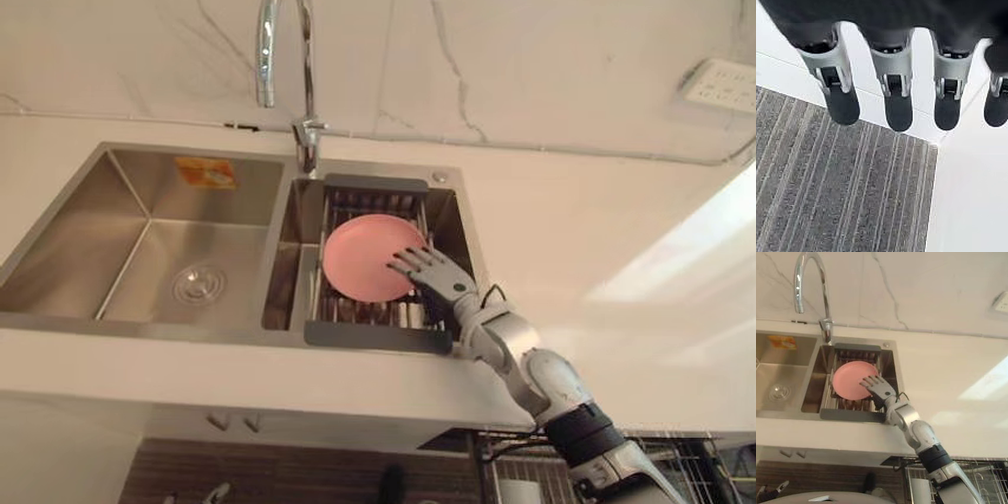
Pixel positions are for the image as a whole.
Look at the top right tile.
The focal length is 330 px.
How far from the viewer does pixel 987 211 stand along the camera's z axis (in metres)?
0.476

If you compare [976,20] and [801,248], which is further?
[801,248]

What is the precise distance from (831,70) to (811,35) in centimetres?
2.7

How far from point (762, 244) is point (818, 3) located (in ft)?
2.016

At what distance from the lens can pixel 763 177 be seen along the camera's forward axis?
27.05 inches

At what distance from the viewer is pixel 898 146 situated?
776 mm

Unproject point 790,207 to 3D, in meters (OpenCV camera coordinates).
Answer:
(-0.159, 0.150, 0.669)

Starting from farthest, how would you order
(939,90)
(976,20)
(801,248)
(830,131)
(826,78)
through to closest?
(830,131) → (801,248) → (939,90) → (826,78) → (976,20)

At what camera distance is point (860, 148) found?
2.477ft

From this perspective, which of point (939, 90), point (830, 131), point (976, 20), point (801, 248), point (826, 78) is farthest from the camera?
point (830, 131)

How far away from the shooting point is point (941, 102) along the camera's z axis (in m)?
0.182

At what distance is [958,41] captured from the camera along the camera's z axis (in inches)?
3.53

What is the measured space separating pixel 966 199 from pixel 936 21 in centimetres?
52.8

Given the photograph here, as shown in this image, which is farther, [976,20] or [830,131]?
[830,131]

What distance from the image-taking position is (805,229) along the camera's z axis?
25.68 inches

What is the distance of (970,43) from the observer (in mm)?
93

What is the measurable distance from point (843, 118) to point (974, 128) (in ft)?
1.686

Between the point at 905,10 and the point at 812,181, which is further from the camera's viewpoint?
the point at 812,181

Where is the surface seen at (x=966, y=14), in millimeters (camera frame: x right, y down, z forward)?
(17, -23, 69)

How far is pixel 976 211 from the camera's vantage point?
0.514 metres

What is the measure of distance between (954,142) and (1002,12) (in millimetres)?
668

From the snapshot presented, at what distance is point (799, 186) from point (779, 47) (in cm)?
25.1

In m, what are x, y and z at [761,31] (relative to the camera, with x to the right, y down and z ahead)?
(-0.183, -0.149, 0.629)
